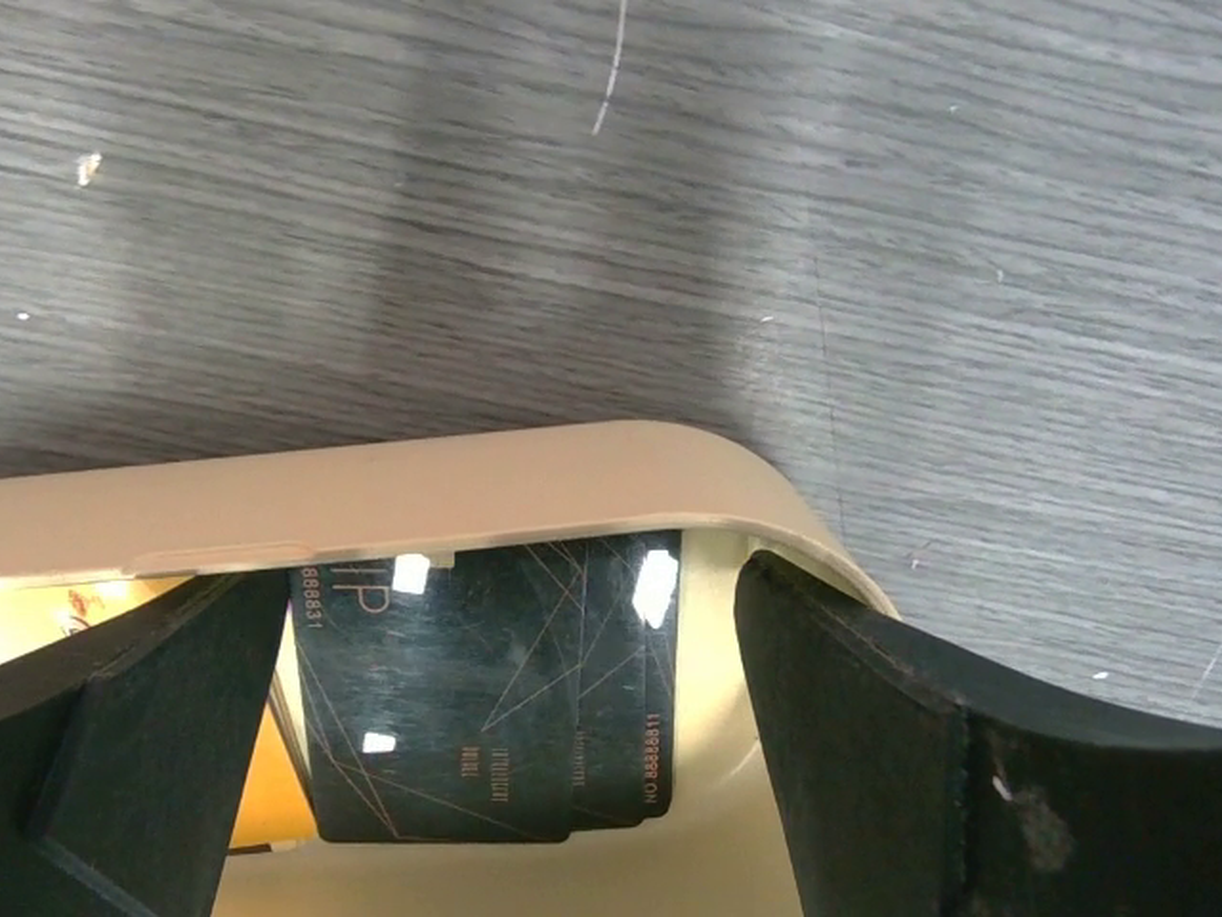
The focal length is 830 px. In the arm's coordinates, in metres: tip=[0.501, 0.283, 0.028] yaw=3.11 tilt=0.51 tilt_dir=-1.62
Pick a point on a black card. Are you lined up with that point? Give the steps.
Black card: pixel (438, 667)
Where the gripper would land: (503, 569)
Offset right in the image ~ -0.013 m
Offset up in the image ~ -0.020 m
Image right, in the arm's axes = (cos(yaw), sin(yaw)) = (cos(3.11), sin(3.11)) = (-1.000, 0.032)
Image up, in the arm's axes = (-sin(yaw), cos(yaw)) = (-0.032, -1.000)
Move = offset right * image right + offset up * image up = -0.013 * (-1.000, 0.032) + (-0.020) * (-0.032, -1.000) = (0.014, 0.020) m
Target = tip + move = (0.501, 0.283) + (0.014, 0.020) = (0.515, 0.303) m
Length of the move = sqrt(0.014**2 + 0.020**2) = 0.024 m
Lined up (within 0.02 m)? 0.024 >= 0.02, so no
